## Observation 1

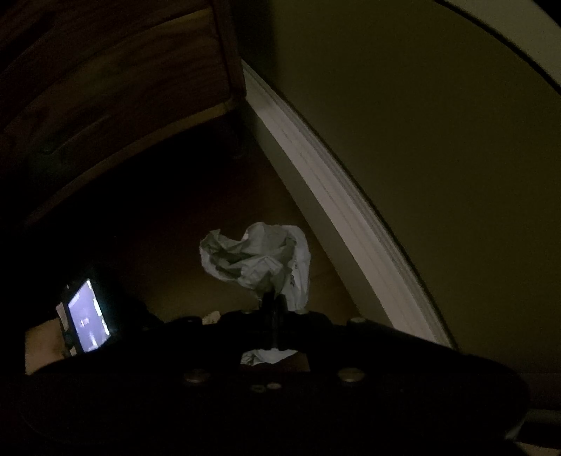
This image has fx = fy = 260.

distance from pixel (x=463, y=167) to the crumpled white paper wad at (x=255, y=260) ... 15.3 cm
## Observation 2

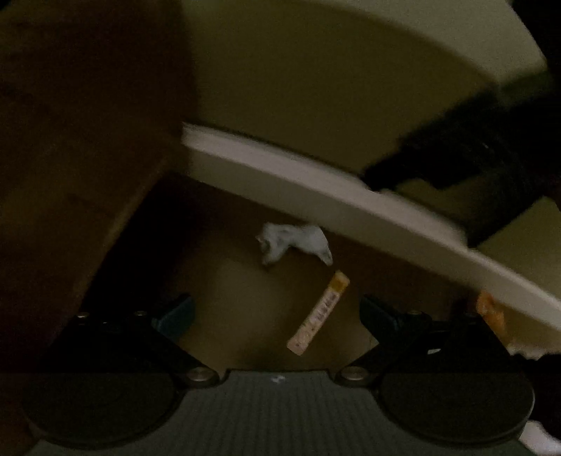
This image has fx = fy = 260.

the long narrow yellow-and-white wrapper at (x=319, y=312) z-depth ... 41.5 cm
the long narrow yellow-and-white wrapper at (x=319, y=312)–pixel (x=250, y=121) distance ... 31.6 cm
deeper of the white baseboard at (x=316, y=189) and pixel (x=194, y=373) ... The white baseboard at (x=316, y=189)
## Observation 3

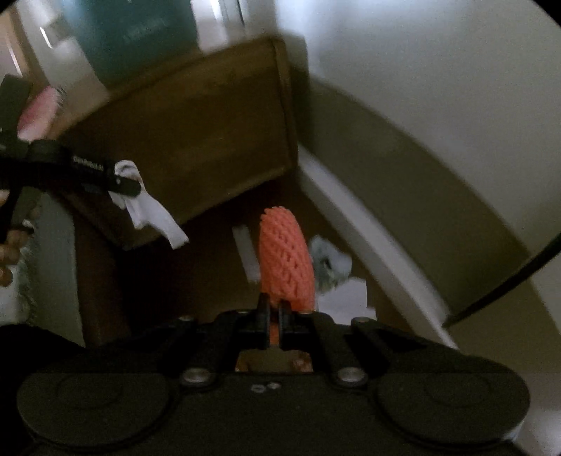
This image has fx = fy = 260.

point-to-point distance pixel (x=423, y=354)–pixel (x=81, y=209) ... 62.0 cm
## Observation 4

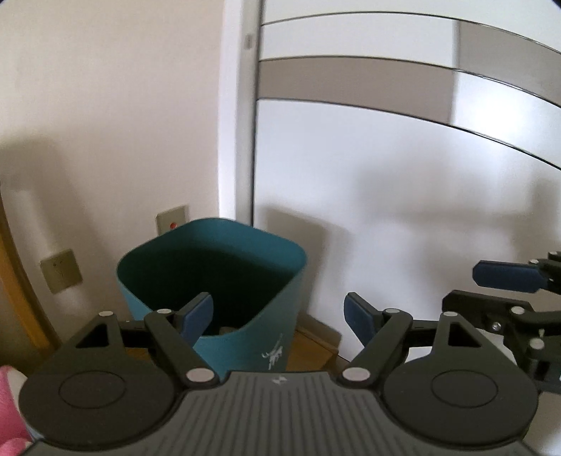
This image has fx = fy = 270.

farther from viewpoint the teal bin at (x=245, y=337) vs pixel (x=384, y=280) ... Pixel (x=384, y=280)
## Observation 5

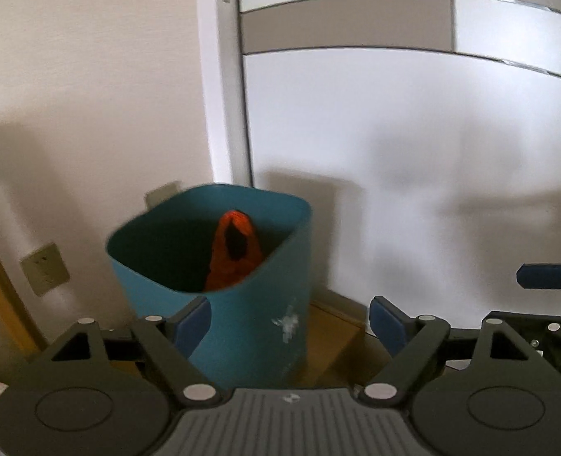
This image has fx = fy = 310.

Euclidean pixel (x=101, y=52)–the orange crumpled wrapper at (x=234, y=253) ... 43.5 cm
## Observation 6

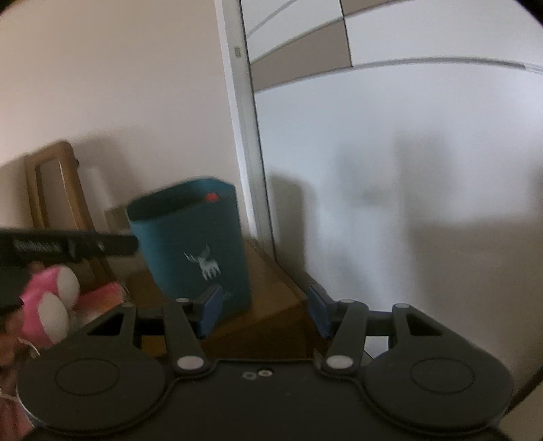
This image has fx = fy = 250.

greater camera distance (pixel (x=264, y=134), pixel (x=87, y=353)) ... Pixel (x=264, y=134)
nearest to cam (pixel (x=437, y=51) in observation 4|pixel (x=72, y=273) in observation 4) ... Pixel (x=437, y=51) in observation 4
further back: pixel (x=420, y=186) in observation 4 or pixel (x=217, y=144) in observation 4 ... Pixel (x=217, y=144) in observation 4
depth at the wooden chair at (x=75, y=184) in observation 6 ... 51.1 cm
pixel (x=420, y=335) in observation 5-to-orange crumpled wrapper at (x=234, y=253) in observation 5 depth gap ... 36.7 cm
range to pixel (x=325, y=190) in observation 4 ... 54.0 cm
